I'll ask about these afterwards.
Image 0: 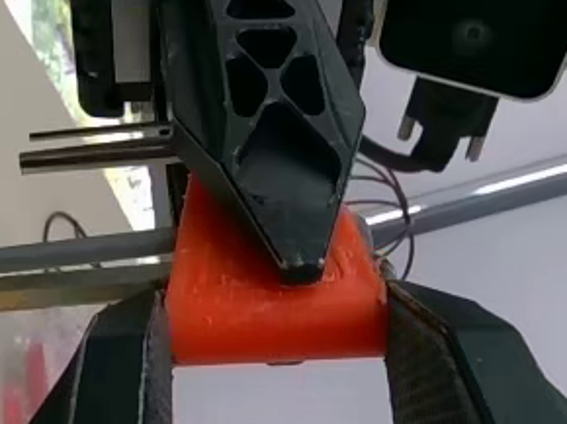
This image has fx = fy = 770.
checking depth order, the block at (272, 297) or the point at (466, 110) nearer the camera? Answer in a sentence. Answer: The block at (272, 297) sits closer.
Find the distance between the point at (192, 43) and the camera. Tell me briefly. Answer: About 11.4 cm from the camera.
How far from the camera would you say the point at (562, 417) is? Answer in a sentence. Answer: It's roughly 7.0 cm from the lens.
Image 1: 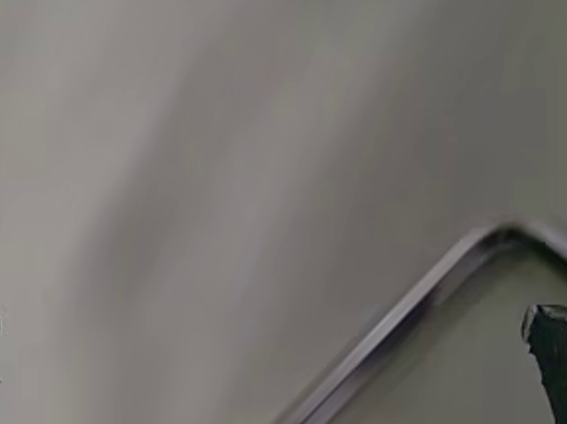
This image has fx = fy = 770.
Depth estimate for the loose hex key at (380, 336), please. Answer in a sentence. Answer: I'd say 12.3 cm.
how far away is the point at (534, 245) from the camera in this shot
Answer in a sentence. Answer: It's 12.1 cm away.
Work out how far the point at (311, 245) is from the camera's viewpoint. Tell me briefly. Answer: Approximately 13.1 cm.
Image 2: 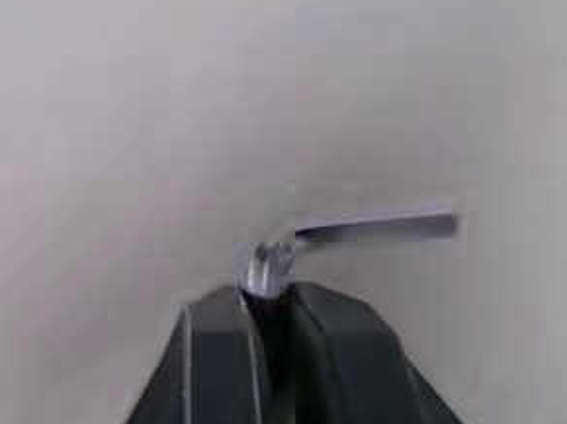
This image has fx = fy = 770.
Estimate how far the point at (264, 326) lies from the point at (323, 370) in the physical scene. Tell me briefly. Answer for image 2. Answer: Straight line: 1.7 cm.
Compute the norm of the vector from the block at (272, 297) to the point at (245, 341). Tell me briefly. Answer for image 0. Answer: Roughly 0.6 cm.
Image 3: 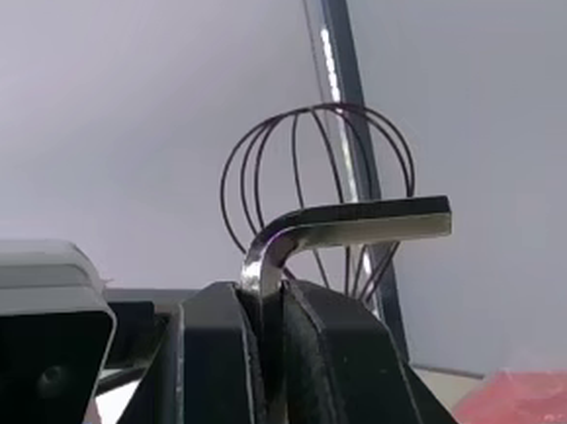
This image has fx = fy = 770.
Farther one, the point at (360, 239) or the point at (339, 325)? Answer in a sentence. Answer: The point at (360, 239) is further.
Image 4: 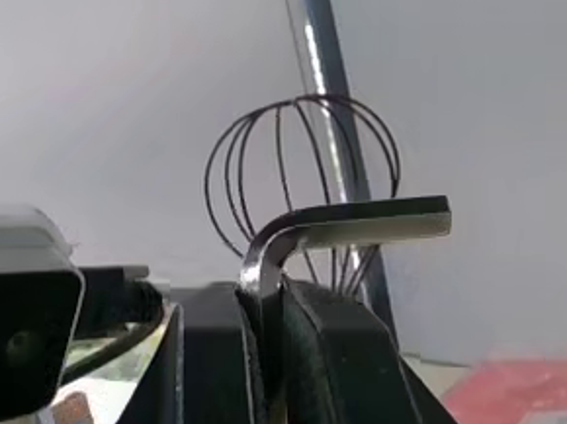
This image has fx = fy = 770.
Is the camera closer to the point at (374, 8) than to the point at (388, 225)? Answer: No
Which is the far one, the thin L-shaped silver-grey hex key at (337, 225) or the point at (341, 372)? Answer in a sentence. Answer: That's the thin L-shaped silver-grey hex key at (337, 225).
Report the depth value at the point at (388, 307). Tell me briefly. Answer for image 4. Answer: Roughly 92.5 cm from the viewpoint.
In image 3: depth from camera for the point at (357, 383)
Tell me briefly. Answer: Approximately 7.1 cm.
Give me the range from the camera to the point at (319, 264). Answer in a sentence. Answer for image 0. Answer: The point at (319, 264) sits about 9.6 cm away.
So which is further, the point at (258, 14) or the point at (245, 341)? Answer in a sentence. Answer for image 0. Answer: The point at (258, 14) is the more distant one.
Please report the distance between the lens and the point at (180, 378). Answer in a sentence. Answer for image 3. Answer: The camera is 7.0 cm from the point at (180, 378).
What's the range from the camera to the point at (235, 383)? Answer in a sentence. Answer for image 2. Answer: That's 7.1 cm.
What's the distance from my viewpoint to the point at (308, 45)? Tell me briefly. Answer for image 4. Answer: Roughly 99.6 cm.
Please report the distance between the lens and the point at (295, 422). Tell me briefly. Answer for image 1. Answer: 12.2 cm, roughly.
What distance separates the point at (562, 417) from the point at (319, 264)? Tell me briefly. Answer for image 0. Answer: Looks like 3.5 cm.
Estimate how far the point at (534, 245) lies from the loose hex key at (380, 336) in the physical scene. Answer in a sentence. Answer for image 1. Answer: They're about 2.6 cm apart.
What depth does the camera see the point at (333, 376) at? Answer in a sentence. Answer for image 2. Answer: It's about 7.2 cm away.
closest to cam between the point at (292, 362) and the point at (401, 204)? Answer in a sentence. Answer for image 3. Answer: That's the point at (292, 362).
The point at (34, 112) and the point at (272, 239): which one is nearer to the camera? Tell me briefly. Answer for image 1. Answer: Closer: the point at (272, 239)
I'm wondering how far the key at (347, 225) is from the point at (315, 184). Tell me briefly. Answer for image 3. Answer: Just about 90.9 cm.
